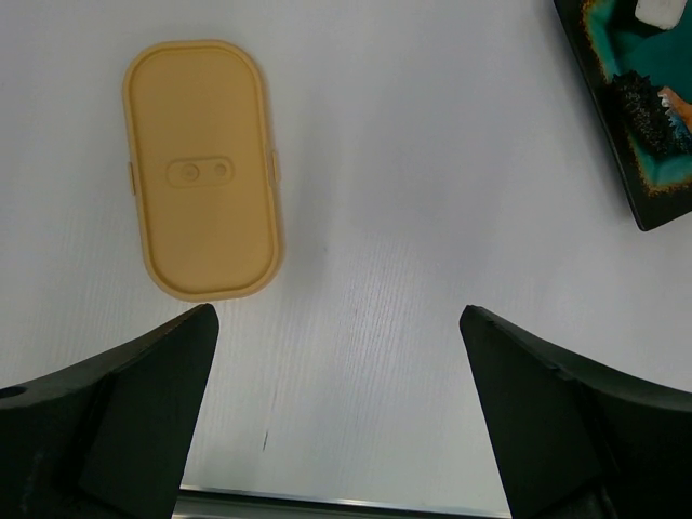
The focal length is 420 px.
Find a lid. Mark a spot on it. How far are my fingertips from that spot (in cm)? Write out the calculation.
Where the fingertips would meet: at (342, 318), depth ≈ 14.9 cm
Lid: at (202, 156), depth ≈ 30.4 cm
Ahead = object depth − fingertip depth = 30.4 − 14.9 = 15.5 cm
Right of the fingertips ≈ -10.3 cm
Down from the fingertips ≈ -9.7 cm
Straight-line distance = √(ahead² + right² + down²) = √(15.5² + (-10.3)² + (-9.7)²) = 21.0 cm
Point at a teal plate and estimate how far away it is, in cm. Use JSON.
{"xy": [611, 43], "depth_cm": 32.8}
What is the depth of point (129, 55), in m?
0.302
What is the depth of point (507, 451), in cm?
11.2
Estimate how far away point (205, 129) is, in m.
0.304
